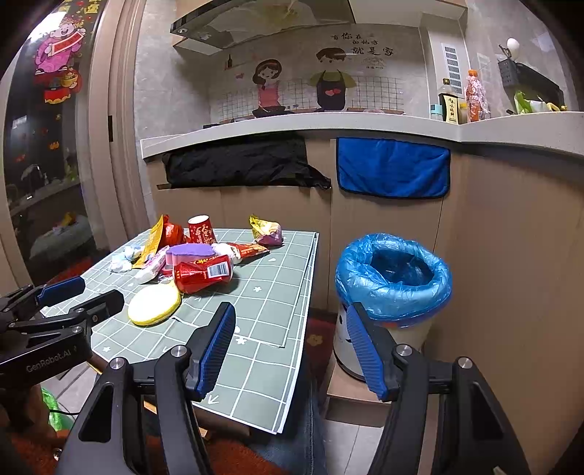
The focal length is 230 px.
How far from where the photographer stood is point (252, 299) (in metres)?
0.354

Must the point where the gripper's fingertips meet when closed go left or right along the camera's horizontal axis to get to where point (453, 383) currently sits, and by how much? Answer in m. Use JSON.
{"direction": "right", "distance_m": 0.059}

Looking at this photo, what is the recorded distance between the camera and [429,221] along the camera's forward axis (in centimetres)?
59.4

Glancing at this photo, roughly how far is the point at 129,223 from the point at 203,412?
3.610 feet

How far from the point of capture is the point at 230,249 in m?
0.440

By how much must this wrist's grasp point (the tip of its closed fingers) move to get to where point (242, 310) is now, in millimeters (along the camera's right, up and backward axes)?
(-74, -60, -202)

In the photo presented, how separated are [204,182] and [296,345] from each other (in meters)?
0.754

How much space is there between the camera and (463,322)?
16.37 inches

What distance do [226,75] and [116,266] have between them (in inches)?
53.42

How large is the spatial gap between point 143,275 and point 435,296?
56.1cm

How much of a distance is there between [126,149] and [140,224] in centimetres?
39.4

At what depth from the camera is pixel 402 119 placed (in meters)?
0.487

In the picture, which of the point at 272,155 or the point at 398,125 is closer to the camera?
the point at 398,125

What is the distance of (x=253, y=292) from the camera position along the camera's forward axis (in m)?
0.371

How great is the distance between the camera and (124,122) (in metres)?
0.733

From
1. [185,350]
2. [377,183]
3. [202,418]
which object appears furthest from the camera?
[377,183]

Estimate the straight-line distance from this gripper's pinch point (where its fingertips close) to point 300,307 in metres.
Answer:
0.225

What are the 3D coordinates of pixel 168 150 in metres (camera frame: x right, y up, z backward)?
(-0.538, 0.427, -0.823)

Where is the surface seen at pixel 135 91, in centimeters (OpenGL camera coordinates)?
(-77.5, 78.1, -71.4)

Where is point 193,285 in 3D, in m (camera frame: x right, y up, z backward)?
(-0.160, -0.063, -0.346)

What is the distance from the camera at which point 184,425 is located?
0.042 metres

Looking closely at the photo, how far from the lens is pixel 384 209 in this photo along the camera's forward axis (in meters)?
0.638

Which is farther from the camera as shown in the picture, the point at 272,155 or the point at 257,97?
the point at 257,97

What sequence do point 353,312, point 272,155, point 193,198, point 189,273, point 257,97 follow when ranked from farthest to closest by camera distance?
point 257,97
point 193,198
point 272,155
point 189,273
point 353,312

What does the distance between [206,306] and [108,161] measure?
0.964m

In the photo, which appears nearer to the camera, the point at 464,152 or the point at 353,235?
the point at 464,152

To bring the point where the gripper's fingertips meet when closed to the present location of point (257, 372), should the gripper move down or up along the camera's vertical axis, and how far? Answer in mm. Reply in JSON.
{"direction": "down", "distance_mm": 111}
